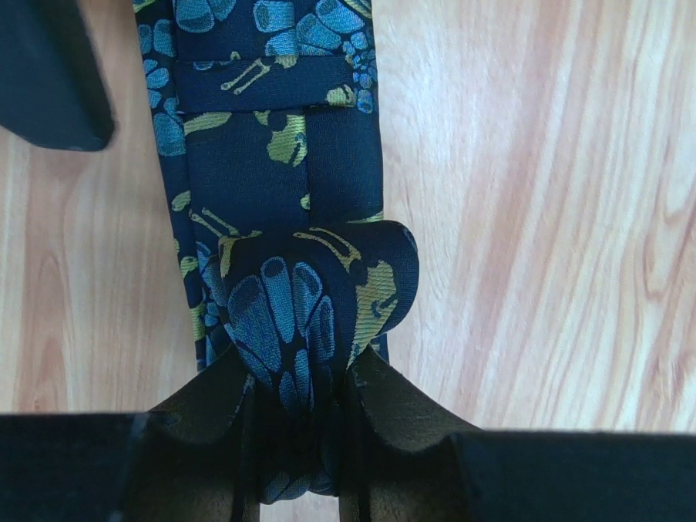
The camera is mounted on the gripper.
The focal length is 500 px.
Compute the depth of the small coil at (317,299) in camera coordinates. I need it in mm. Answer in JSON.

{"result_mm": 102}

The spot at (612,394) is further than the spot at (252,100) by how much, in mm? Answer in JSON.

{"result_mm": 34}

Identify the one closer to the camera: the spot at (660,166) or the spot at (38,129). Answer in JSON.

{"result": "spot at (38,129)"}

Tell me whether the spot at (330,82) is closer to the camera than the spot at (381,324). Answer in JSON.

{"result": false}

